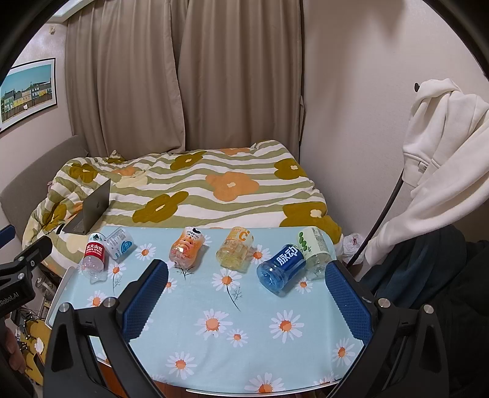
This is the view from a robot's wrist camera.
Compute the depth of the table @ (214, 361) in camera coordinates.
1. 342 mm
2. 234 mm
2. 234 mm
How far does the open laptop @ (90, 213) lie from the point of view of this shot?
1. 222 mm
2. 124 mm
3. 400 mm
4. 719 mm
4. 719 mm
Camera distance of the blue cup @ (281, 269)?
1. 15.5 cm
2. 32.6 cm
2. 32.6 cm
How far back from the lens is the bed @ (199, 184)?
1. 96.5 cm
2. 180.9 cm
1. 96.5 cm
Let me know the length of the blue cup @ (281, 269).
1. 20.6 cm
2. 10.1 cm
2. 10.1 cm
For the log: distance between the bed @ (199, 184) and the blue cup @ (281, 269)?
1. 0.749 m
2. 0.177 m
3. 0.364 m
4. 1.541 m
1. 0.749 m
